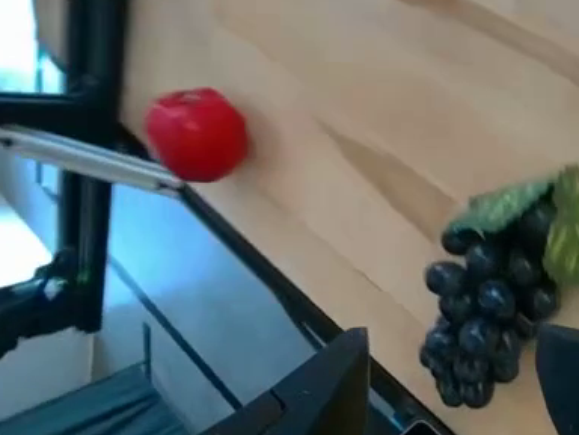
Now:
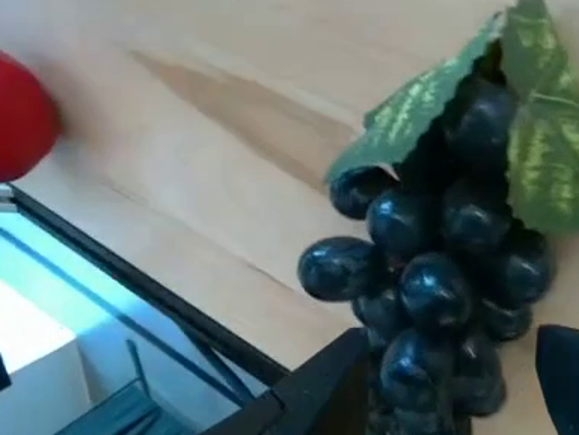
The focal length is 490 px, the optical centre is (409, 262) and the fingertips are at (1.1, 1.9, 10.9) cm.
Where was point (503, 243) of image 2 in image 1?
[536, 282]
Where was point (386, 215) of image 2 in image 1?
[479, 255]
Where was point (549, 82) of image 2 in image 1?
[574, 206]
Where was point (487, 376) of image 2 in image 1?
[511, 357]
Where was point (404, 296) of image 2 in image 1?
[479, 299]
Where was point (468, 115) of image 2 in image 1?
[530, 215]
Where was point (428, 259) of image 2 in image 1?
[496, 282]
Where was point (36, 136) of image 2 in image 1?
[231, 157]
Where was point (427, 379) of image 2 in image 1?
[483, 341]
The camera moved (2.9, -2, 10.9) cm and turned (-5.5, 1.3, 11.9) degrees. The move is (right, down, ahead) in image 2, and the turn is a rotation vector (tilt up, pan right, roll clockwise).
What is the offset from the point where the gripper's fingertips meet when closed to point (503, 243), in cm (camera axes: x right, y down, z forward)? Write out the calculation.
In image 1: (536, 282)
Lens distortion: small
Corrected for the turn = (536, 282) rotated by (5.5, -1.3, -11.9) degrees = (521, 210)
Shift in y = 210 − 243 = -33 px
Pixels from centre = 210 − 262 = -52 px
Depth = (focal length × move down − pixels from centre × move ahead) / shift = (490 × (-2) − (-52) × 10.9) / (-33) = (-980 − (-566.8)) / (-33) = -413.2 / (-33) = 12.5 cm
Right of the camera = (x − centre x) × depth / focal length = (503 − 409) × 12.5 / 490 = 2.4 cm
Down from the camera = (y − centre y) × depth / focal length = (243 − 262) × 12.5 / 490 = -0.5 cm
From the fingertips = (right, down, depth) − fingertips = (2.4, -0.5, 12.5) − (1.1, 1.9, 10.9) = (1.3, -2.4, 1.6) cm
Between the fingers? no
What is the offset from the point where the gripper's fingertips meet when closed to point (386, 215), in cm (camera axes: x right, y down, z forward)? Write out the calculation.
In image 1: (479, 255)
Lens distortion: small
Corrected for the turn = (479, 255) rotated by (5.5, -1.3, -11.9) degrees = (460, 195)
Shift in x = 460 − 386 = 74 px
Pixels from centre = 460 − 409 = 51 px
Depth = (focal length × move right − pixels from centre × move ahead) / shift = (490 × 2.9 − 51 × 10.9) / 74 = (1421 − 555.9) / 74 = 865.1 / 74 = 11.7 cm
Right of the camera = (x − centre x) × depth / focal length = (386 − 409) × 11.7 / 490 = -0.5 cm
Down from the camera = (y − centre y) × depth / focal length = (215 − 262) × 11.7 / 490 = -1.1 cm
From the fingertips = (right, down, depth) − fingertips = (-0.5, -1.1, 11.7) − (1.1, 1.9, 10.9) = (-1.6, -3.0, 0.8) cm
Between the fingers? no
